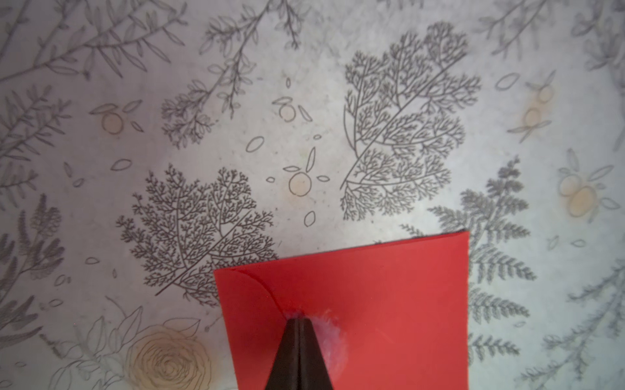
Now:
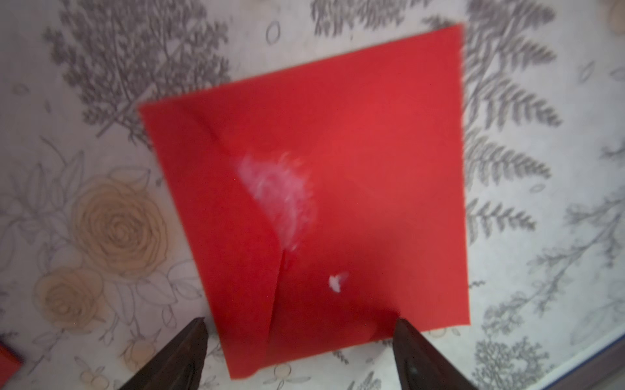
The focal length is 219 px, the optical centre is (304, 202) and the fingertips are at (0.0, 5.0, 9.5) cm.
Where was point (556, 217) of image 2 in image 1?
[535, 344]
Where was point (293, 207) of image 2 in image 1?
[328, 348]
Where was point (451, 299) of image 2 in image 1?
out of view
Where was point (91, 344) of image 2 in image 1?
out of view
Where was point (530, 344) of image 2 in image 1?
out of view
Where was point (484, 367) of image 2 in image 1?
out of view
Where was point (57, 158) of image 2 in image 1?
[118, 312]
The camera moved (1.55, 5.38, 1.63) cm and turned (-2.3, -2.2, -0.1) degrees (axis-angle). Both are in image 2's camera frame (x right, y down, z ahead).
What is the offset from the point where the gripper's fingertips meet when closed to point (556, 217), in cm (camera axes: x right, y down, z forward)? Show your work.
Match in image 1: (535, 344)
Lens distortion: small
Without the rotation = (535, 344) rotated by (2.3, 2.2, 0.1) degrees = (547, 338)
Shift in y = 338 − 217 = 121 px
Pixels from centre = 338 − 202 = 136 px
Depth = (focal length × move down − pixels from centre × move ahead) ÷ shift = (219 × 5.38 − 136 × 1.63) ÷ 121 = (1178.22 − 221.68) ÷ 121 = 956.54 ÷ 121 = 7.9 cm
Right of the camera = (x − centre x) × depth ÷ focal length = (556 − 304) × 7.9 ÷ 219 = 9.1 cm
Down from the camera = (y − centre y) × depth ÷ focal length = (217 − 202) × 7.9 ÷ 219 = 0.5 cm
Offset = (right, down, depth) − fingertips = (9.1, 0.5, 7.9) − (0.0, 5.0, 9.5) = (9.1, -4.5, -1.6) cm
Would closing now pinch that exact spot? no
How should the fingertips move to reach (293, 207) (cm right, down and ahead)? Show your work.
Match in image 1: (328, 348)
Lens distortion: small
Without the rotation = (328, 348) rotated by (2.3, 2.2, 0.1) degrees = (336, 336)
Shift in y = 336 − 207 = 129 px
Pixels from centre = 336 − 202 = 134 px
Depth = (focal length × move down − pixels from centre × move ahead) ÷ shift = (219 × 5.38 − 134 × 1.63) ÷ 129 = (1178.22 − 218.42) ÷ 129 = 959.8 ÷ 129 = 7.4 cm
Right of the camera = (x − centre x) × depth ÷ focal length = (293 − 304) × 7.4 ÷ 219 = -0.4 cm
Down from the camera = (y − centre y) × depth ÷ focal length = (207 − 202) × 7.4 ÷ 219 = 0.2 cm
Offset = (right, down, depth) − fingertips = (-0.4, 0.2, 7.4) − (0.0, 5.0, 9.5) = (-0.4, -4.8, -2.1) cm
Would closing now pinch that exact spot? no
